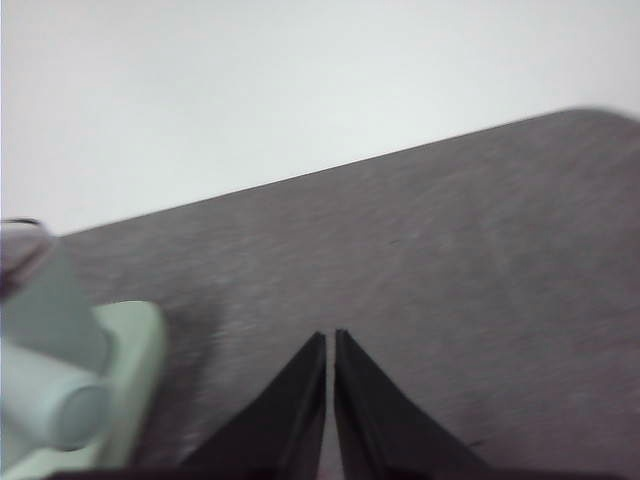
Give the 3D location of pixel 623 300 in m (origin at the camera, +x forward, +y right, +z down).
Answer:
(0.321, 0.209, 0.044)

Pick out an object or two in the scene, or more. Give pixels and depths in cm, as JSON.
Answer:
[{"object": "pot handle", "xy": [45, 401], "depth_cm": 17.9}, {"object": "dark table", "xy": [450, 290], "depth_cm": 37.7}]

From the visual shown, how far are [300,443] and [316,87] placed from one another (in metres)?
0.650

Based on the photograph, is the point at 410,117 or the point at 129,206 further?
the point at 129,206

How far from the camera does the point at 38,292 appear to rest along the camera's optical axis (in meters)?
0.250

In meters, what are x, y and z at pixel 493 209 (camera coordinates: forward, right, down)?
(0.481, 0.176, -0.031)

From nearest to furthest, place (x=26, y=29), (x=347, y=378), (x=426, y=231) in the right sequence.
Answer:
(x=347, y=378) < (x=426, y=231) < (x=26, y=29)

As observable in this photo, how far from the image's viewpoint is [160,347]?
33.9 centimetres

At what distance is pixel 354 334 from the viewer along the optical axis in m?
0.356

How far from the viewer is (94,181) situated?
0.727 metres

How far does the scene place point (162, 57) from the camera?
64.6cm

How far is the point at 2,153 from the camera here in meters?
0.699

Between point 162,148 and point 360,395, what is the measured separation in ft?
2.282

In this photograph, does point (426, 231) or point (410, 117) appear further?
point (410, 117)

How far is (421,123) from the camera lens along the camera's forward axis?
70.7 centimetres

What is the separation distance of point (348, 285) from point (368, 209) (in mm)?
164

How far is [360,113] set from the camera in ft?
2.282

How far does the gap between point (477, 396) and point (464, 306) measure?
89 mm
